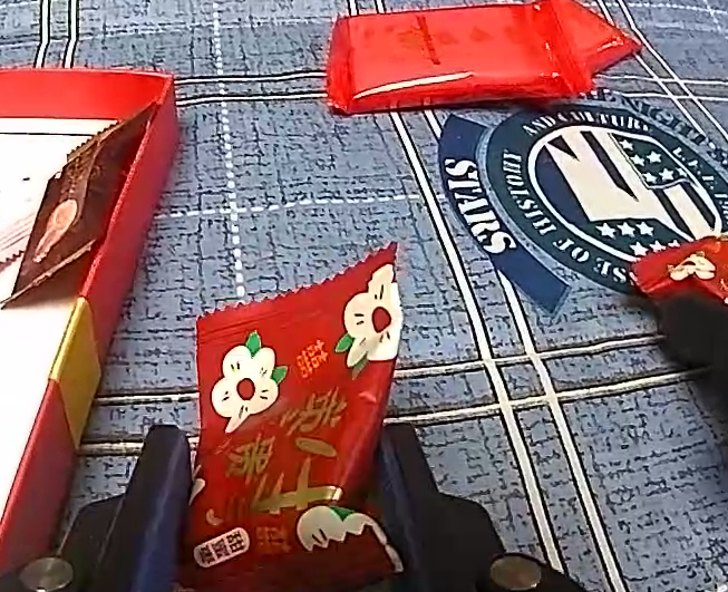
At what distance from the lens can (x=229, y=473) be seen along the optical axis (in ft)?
0.368

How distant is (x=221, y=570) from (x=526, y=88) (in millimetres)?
233

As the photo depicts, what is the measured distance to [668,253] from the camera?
0.667 feet

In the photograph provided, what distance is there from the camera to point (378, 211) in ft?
0.780

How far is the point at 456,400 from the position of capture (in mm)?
190

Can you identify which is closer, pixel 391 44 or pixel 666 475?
pixel 666 475

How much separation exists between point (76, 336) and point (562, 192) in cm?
18.5

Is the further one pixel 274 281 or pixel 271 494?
pixel 274 281

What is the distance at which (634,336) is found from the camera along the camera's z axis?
0.213 metres

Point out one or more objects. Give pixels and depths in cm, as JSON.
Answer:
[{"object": "red box", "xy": [124, 272], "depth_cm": 19.3}, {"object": "red flowered snack packet", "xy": [297, 417], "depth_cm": 11.3}]

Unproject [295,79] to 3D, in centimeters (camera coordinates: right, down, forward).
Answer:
(-2.9, -9.4, 28.8)

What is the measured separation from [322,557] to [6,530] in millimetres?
67

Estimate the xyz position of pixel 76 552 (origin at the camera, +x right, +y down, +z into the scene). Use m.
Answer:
(-0.038, 0.035, 0.083)

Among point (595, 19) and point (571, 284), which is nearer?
point (571, 284)

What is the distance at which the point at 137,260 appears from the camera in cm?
20.9

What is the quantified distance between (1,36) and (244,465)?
0.924 ft

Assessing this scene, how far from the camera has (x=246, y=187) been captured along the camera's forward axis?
23.9 centimetres

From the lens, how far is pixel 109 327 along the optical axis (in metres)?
0.181
